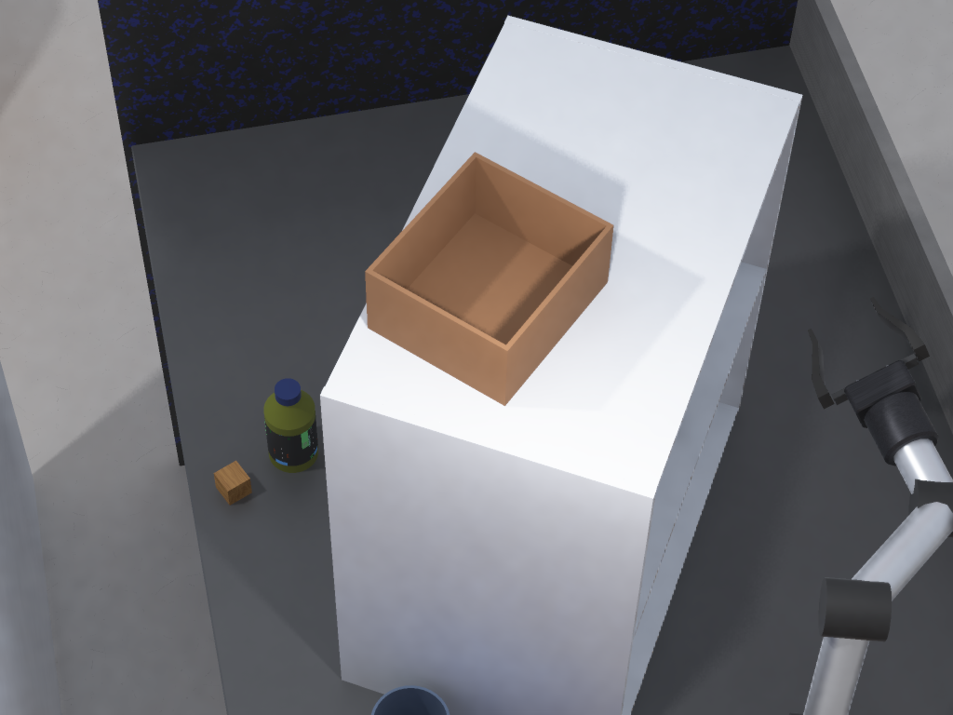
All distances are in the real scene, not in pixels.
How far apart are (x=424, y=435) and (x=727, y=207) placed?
0.389m

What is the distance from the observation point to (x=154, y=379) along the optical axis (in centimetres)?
357.8

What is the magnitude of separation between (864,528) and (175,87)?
3.402ft

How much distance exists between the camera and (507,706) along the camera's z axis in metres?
2.306

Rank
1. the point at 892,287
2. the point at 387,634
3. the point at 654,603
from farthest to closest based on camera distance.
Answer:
1. the point at 892,287
2. the point at 654,603
3. the point at 387,634

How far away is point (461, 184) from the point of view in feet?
6.598

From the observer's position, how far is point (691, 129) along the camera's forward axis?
2.147m

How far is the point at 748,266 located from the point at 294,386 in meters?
0.533

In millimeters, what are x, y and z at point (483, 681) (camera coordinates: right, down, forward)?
(7, 343, 2282)

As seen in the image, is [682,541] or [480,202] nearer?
[480,202]

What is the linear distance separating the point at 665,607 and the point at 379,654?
1.135ft

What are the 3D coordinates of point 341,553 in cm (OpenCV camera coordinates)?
(-13.6, 19.7, 217.1)

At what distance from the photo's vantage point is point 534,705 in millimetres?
2282

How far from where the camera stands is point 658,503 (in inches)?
87.00

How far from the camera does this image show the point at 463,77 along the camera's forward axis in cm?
289.0

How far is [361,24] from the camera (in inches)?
108.97

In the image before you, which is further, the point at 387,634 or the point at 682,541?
the point at 682,541
